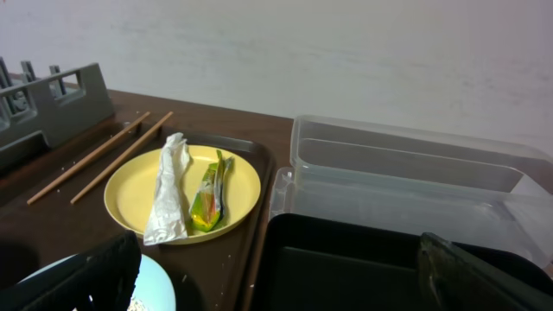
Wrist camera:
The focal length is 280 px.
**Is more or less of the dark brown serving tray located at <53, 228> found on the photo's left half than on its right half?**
more

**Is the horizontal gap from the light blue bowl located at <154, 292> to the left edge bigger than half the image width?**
no

